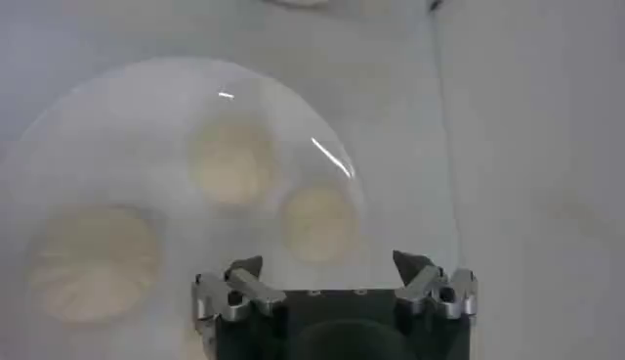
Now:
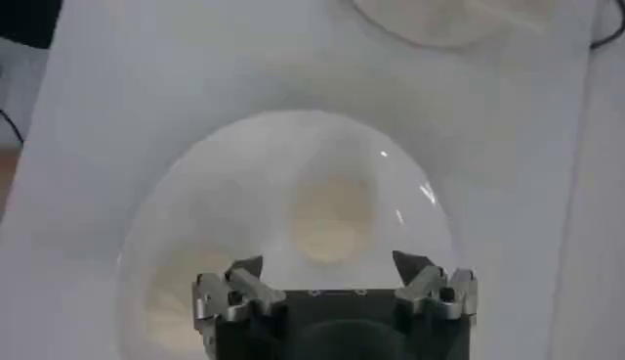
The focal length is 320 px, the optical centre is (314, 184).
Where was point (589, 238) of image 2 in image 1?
[466, 155]
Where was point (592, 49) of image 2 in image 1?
[430, 11]
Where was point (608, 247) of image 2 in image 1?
[480, 157]
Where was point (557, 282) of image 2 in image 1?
[453, 200]
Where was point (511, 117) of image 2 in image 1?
[382, 65]
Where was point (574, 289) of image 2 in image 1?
[467, 201]
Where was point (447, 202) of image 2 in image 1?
[343, 140]
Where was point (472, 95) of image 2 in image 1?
[344, 47]
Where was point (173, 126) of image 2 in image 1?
[34, 86]
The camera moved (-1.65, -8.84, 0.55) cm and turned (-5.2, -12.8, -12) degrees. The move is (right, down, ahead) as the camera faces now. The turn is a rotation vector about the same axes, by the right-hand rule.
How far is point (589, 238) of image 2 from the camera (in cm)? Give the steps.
Same point in image 1: (466, 155)
Lens distortion: small
With the camera's turn undone = (466, 155) rotated by (5.2, 12.8, 12) degrees = (574, 165)
Parallax in y = 165 − 238 = -73 px
Pixels from centre = 165 − 184 = -19 px
Depth = (focal length × move down − pixels from centre × move ahead) ÷ parallax = (320 × (-8.84) − (-19) × 0.55) ÷ (-73) = (-2828.8 − (-10.45)) ÷ (-73) = -2818.35 ÷ (-73) = 38.6 cm
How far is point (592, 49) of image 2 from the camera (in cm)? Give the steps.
Same point in image 1: (430, 11)
Lens distortion: small
With the camera's turn undone = (430, 11) rotated by (5.2, 12.8, 12) degrees = (575, -13)
Parallax in y = -13 − 49 = -62 px
Pixels from centre = -13 − 184 = -197 px
Depth = (focal length × move down − pixels from centre × move ahead) ÷ parallax = (320 × (-8.84) − (-197) × 0.55) ÷ (-62) = (-2828.8 − (-108.35)) ÷ (-62) = -2720.45 ÷ (-62) = 43.9 cm
